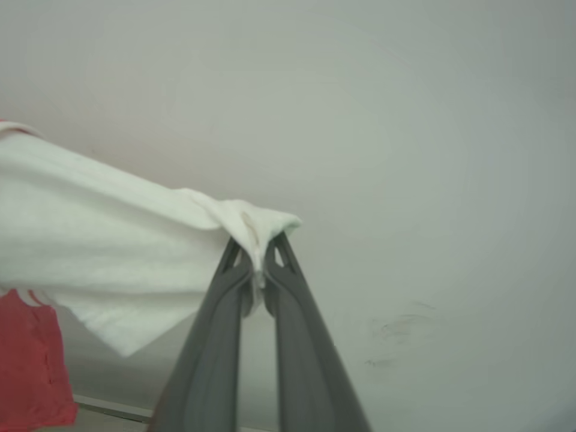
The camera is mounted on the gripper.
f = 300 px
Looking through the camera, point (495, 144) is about 31.8 centimeters away.
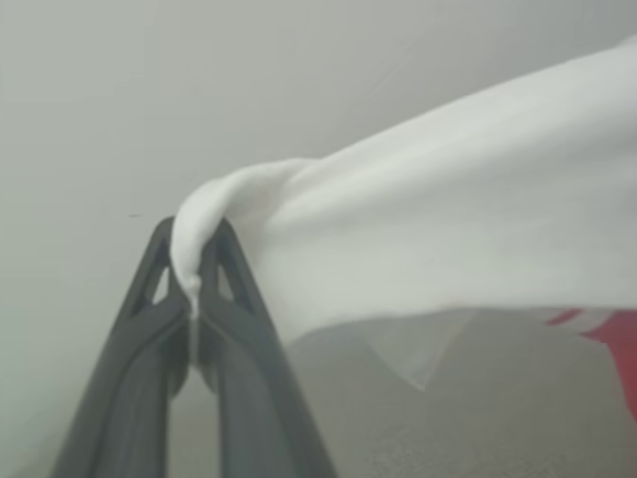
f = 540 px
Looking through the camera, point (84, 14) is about 51.2 centimeters away.
